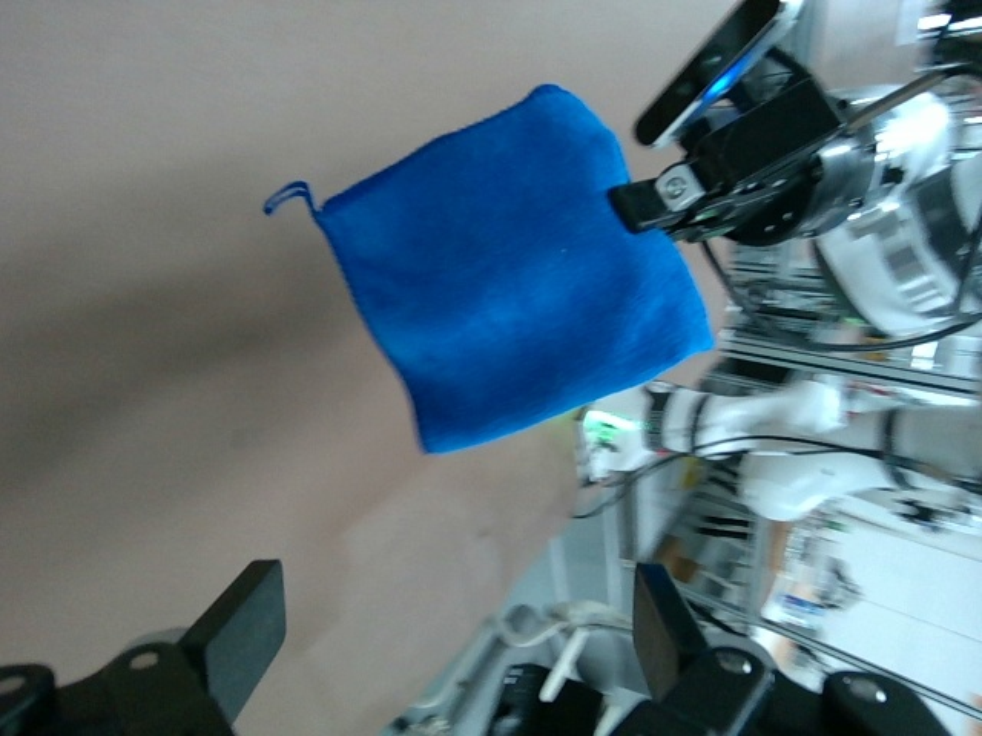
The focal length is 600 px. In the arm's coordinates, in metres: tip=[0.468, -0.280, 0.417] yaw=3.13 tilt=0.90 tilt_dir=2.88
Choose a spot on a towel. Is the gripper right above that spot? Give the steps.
Towel: at (514, 293)
Where the gripper would land: (23, 364)
Offset right in the picture ~ 0.165 m
Offset up in the picture ~ 0.055 m
Picture right, in the arm's axes = (cos(yaw), sin(yaw)) = (cos(3.13), sin(3.13)) = (-1.000, 0.012)
Picture up, in the arm's axes = (-sin(yaw), cos(yaw)) = (-0.012, -1.000)
Move = offset right * picture right + offset up * picture up = 0.165 * (-1.000, 0.012) + 0.055 * (-0.012, -1.000) = (-0.166, -0.053) m
New position = tip + move = (0.468, -0.280) + (-0.166, -0.053) = (0.302, -0.333) m
Distance to move = sqrt((-0.166)**2 + (-0.053)**2) = 0.174 m
Lined up (within 0.02 m)? 0.174 >= 0.02, so no
